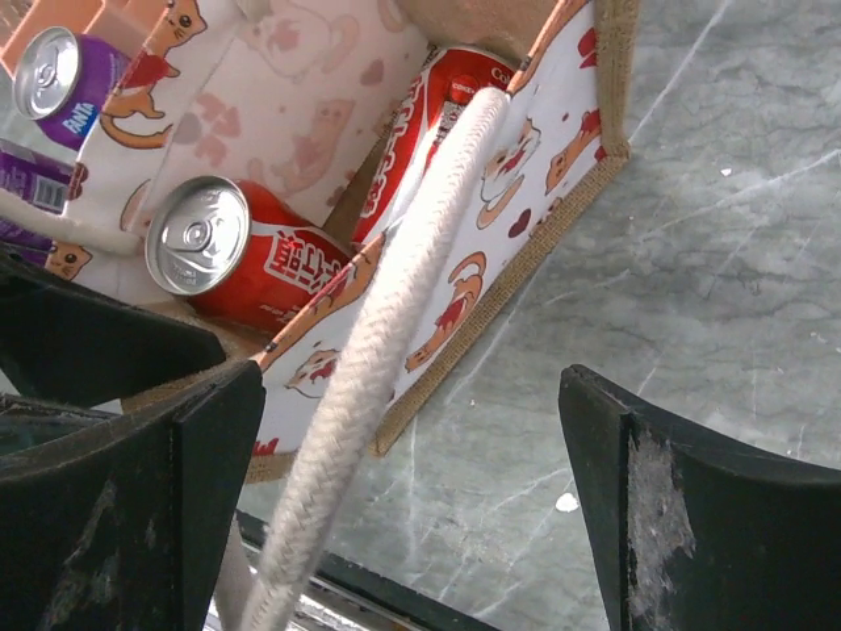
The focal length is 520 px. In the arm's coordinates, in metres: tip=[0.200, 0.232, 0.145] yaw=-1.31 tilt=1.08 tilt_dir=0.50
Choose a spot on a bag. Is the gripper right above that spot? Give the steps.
Bag: pixel (284, 101)
Going straight down, the gripper lands at: (528, 379)
Gap right in the image ≈ -0.108 m
Gap up in the image ≈ 0.142 m
Image right, in the arm's axes = (cos(yaw), sin(yaw)) = (cos(-1.31), sin(-1.31)) = (0.258, -0.966)
Image up, in the arm's axes = (-sin(yaw), cos(yaw)) = (0.966, 0.258)
Move = gap right · image right + gap up · image up = -0.108 · (0.258, -0.966) + 0.142 · (0.966, 0.258) = (0.109, 0.141) m
Goal = tip + move = (0.200, 0.232) + (0.109, 0.141) = (0.309, 0.373) m
Length of the move = √(0.109² + 0.141²) = 0.178 m
Lined up (within 0.02 m)? 0.178 ≥ 0.02, so no
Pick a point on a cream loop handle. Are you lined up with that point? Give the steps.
Cream loop handle: pixel (62, 229)
Going straight down, the gripper lands at: (528, 379)
Gap right in the image ≈ -0.172 m
Gap up in the image ≈ 0.062 m
Image right, in the arm's axes = (cos(yaw), sin(yaw)) = (cos(-1.31), sin(-1.31)) = (0.258, -0.966)
Image up, in the arm's axes = (-sin(yaw), cos(yaw)) = (0.966, 0.258)
Move = gap right · image right + gap up · image up = -0.172 · (0.258, -0.966) + 0.062 · (0.966, 0.258) = (0.016, 0.182) m
Goal = tip + move = (0.200, 0.232) + (0.016, 0.182) = (0.216, 0.414) m
Length of the move = √(0.016² + 0.182²) = 0.183 m
Lined up (within 0.02 m)? 0.183 ≥ 0.02, so no
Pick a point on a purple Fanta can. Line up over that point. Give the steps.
Purple Fanta can: pixel (68, 72)
Going straight down, the gripper lands at: (528, 379)
Gap right in the image ≈ -0.216 m
Gap up in the image ≈ 0.159 m
Image right, in the arm's axes = (cos(yaw), sin(yaw)) = (cos(-1.31), sin(-1.31)) = (0.258, -0.966)
Image up, in the arm's axes = (-sin(yaw), cos(yaw)) = (0.966, 0.258)
Move = gap right · image right + gap up · image up = -0.216 · (0.258, -0.966) + 0.159 · (0.966, 0.258) = (0.098, 0.250) m
Goal = tip + move = (0.200, 0.232) + (0.098, 0.250) = (0.298, 0.482) m
Length of the move = √(0.098² + 0.250²) = 0.269 m
Lined up already (within 0.02 m)? 0.269 ≥ 0.02, so no
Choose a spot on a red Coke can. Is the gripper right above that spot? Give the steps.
Red Coke can: pixel (229, 249)
Going straight down, the gripper lands at: (528, 379)
Gap right in the image ≈ -0.104 m
Gap up in the image ≈ 0.054 m
Image right, in the arm's axes = (cos(yaw), sin(yaw)) = (cos(-1.31), sin(-1.31)) = (0.258, -0.966)
Image up, in the arm's axes = (-sin(yaw), cos(yaw)) = (0.966, 0.258)
Move = gap right · image right + gap up · image up = -0.104 · (0.258, -0.966) + 0.054 · (0.966, 0.258) = (0.025, 0.114) m
Goal = tip + move = (0.200, 0.232) + (0.025, 0.114) = (0.225, 0.346) m
Length of the move = √(0.025² + 0.114²) = 0.117 m
Lined up (within 0.02 m)? 0.117 ≥ 0.02, so no
